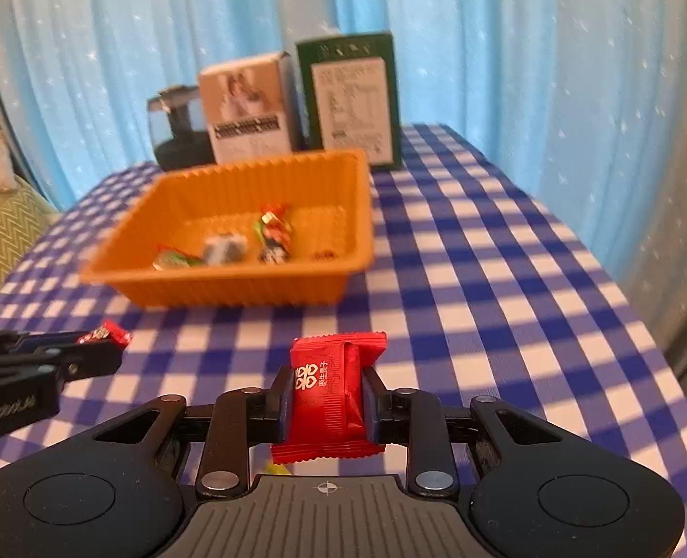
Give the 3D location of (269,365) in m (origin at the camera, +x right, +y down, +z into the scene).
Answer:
(-0.057, 0.067, 0.275)

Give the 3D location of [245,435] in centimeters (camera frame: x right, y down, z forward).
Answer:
(-2.1, 3.3, 7.1)

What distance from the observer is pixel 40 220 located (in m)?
1.000

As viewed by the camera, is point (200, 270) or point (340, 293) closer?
point (200, 270)

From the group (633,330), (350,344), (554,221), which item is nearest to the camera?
(350,344)

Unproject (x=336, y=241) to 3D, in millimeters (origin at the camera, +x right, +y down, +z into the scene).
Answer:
(-8, -40, 390)

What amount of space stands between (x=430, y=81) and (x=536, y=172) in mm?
337

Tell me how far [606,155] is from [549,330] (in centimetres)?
67.3

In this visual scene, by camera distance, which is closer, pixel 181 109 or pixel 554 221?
pixel 554 221

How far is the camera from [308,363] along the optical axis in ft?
0.458

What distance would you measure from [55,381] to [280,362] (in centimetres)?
18.3

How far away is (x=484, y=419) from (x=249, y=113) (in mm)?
572

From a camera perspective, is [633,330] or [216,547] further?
[633,330]

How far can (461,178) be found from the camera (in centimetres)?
48.2

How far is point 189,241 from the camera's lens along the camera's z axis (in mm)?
423

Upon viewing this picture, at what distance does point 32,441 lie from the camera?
212 millimetres

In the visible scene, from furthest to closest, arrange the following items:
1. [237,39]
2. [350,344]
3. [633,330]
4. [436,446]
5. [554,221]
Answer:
[237,39]
[554,221]
[633,330]
[350,344]
[436,446]

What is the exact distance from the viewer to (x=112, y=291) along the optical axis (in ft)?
1.209

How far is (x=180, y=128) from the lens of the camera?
0.600 m

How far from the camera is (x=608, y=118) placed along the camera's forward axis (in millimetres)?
600

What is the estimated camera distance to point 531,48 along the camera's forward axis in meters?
0.583

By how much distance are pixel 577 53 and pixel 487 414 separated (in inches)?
33.07

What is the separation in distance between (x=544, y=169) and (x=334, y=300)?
72.0cm
